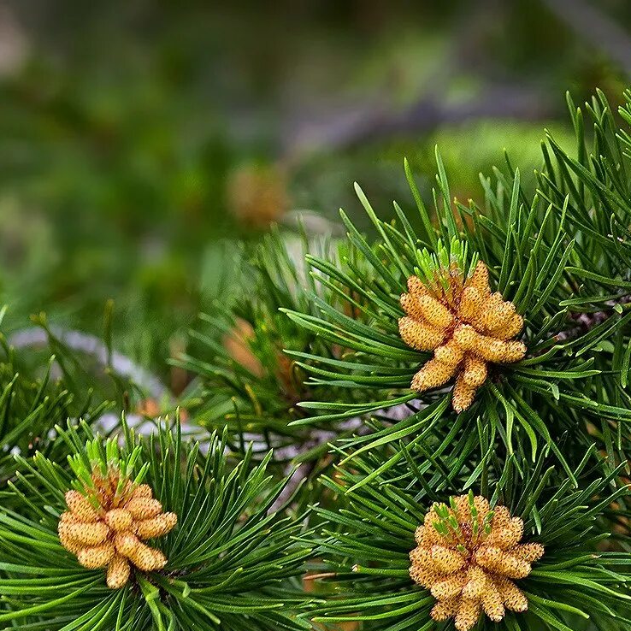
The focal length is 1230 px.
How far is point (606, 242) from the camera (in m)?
0.271
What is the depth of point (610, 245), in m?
0.273
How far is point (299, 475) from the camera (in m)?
0.309
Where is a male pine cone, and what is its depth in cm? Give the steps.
Pixel: (459, 331)
Edge pixels: (446, 272), (472, 401)
Size in the image = √((472 - 446)² + (401 - 272)²) = 132 px
Real size ≈ 2.9 cm
Distance = focal length · real size / size in the image = 1230 · 2.9 / 132 = 27.0 cm
